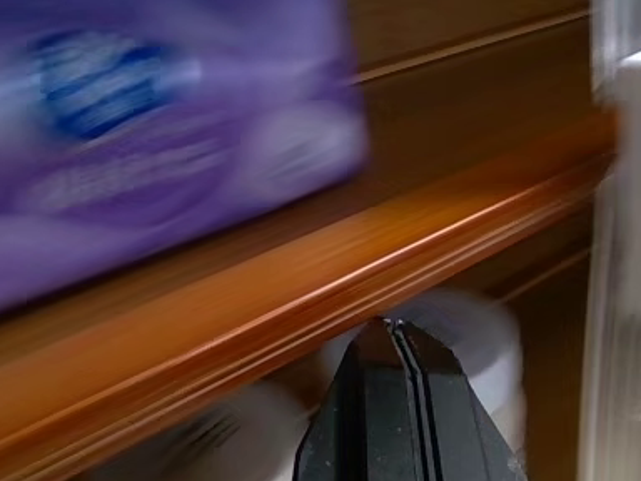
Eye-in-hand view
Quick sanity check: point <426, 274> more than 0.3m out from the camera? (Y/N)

N.

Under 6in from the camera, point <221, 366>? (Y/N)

Y.

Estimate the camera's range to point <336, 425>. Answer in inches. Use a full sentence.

In camera coordinates, point <336, 425> has a depth of 3.2in.

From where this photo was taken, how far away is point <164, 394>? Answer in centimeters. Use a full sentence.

Point <164, 394> lies at roughly 11.3cm from the camera.

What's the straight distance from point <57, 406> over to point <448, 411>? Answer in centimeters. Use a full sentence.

The actual distance between point <57, 406> and point <448, 411> is close to 6.4cm.

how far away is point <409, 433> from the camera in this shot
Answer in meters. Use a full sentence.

Point <409, 433> sits 0.075m from the camera.

